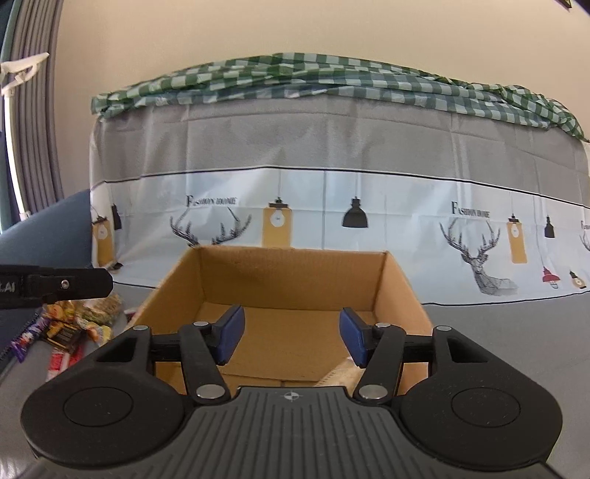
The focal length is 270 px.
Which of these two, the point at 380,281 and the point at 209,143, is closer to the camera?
the point at 380,281

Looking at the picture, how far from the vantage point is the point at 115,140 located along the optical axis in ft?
1.800

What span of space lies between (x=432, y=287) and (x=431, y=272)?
3.9cm

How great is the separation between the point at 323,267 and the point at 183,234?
351mm

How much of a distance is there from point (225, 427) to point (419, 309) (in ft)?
0.822

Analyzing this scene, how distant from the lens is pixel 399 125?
1.809 feet

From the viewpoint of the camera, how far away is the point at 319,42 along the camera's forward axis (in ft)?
2.025

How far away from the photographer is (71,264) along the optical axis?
434 mm

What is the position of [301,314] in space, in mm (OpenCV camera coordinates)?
(14, 99, 400)

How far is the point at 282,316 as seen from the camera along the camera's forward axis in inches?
15.59

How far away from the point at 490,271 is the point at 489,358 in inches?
23.97

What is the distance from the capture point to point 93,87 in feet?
2.130

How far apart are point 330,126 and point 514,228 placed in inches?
21.26

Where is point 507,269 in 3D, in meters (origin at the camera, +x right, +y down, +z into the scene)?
(0.518, 0.053, 0.514)

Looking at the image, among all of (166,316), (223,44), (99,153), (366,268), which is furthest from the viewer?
(223,44)

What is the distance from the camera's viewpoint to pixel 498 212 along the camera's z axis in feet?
1.810

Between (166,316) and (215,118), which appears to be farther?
(215,118)

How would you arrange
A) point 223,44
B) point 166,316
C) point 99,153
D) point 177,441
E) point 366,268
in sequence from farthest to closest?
1. point 223,44
2. point 99,153
3. point 366,268
4. point 166,316
5. point 177,441

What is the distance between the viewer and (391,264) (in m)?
0.345

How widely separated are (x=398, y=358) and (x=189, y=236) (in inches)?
22.40

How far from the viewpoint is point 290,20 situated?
0.590 meters

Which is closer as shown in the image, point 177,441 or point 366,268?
point 177,441

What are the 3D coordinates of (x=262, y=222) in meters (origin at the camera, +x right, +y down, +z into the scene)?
(-0.062, -0.053, 0.585)
